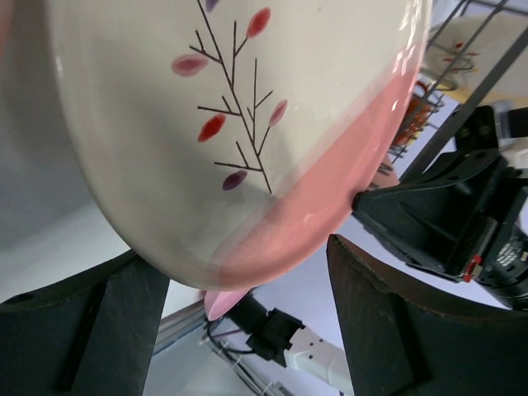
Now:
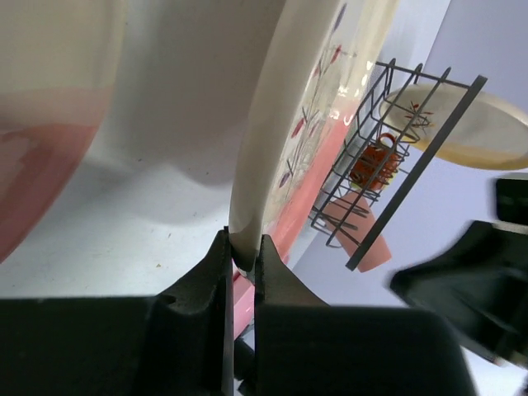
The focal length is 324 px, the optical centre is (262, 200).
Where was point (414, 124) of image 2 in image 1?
[453, 68]
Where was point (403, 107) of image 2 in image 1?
[442, 47]
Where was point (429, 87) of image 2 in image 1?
[479, 21]
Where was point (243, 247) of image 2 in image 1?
on the gripper
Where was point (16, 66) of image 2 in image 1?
out of view
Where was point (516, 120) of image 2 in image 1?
out of view
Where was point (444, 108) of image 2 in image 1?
[494, 47]
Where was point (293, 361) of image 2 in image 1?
on the gripper
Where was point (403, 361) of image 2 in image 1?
on the gripper
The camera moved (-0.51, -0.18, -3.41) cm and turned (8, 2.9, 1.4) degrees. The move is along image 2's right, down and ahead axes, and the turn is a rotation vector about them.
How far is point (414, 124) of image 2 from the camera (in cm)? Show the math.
Match in image 1: (453, 68)
Lens distortion: small
Corrected for the turn = (453, 68) rotated by (-8, -2.9, -1.4) degrees = (421, 117)
Shift in x = 421 - 414 = 7 px, too small to triangulate
Estimated depth ≈ 46.5 cm
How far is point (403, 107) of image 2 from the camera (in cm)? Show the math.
Match in image 1: (442, 47)
Lens distortion: small
Corrected for the turn = (442, 47) rotated by (-8, -2.9, -1.4) degrees = (409, 99)
Shift in y = 99 - 107 = -8 px, too small to triangulate
Estimated depth ≈ 44.4 cm
